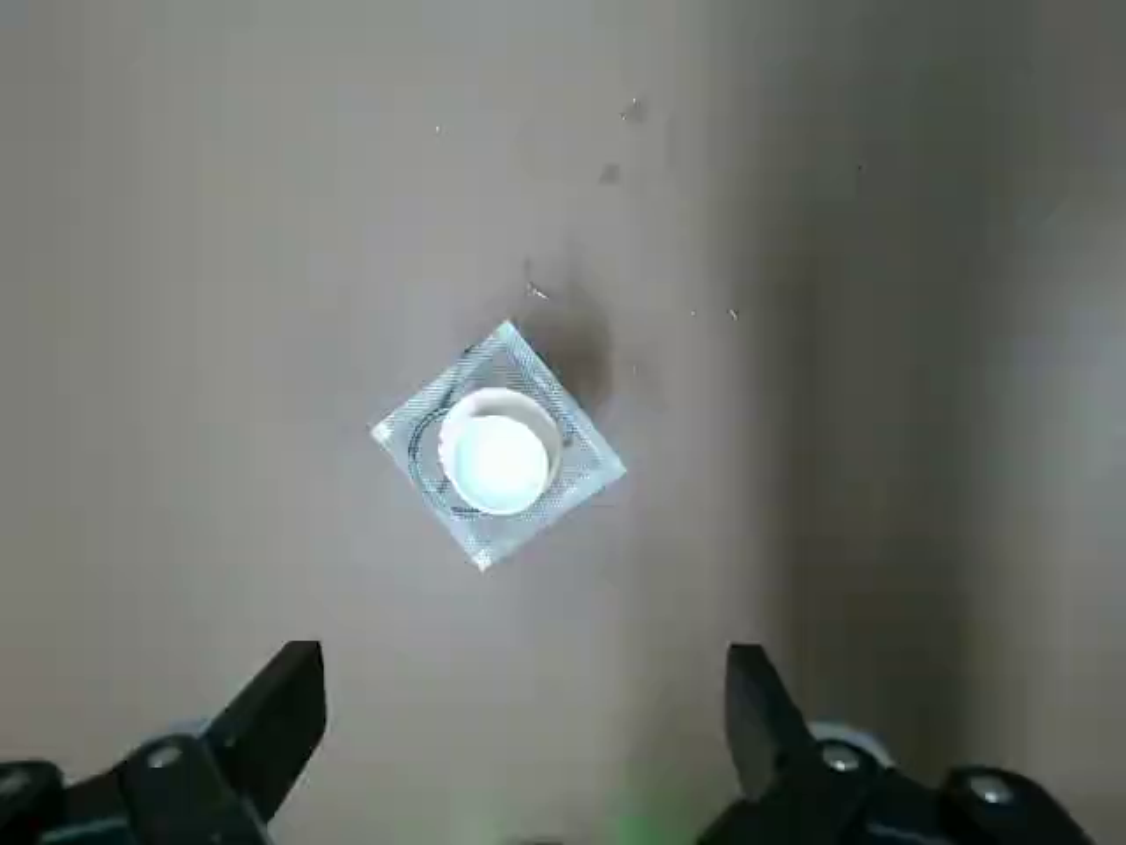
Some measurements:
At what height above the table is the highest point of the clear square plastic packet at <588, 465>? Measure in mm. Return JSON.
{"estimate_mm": 134}
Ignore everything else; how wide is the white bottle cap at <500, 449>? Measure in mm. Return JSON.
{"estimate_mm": 84}
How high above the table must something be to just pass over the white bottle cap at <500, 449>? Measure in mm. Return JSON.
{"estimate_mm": 156}
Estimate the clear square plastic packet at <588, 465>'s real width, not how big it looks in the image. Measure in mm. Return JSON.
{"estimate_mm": 128}
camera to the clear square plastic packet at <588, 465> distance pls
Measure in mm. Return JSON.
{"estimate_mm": 459}
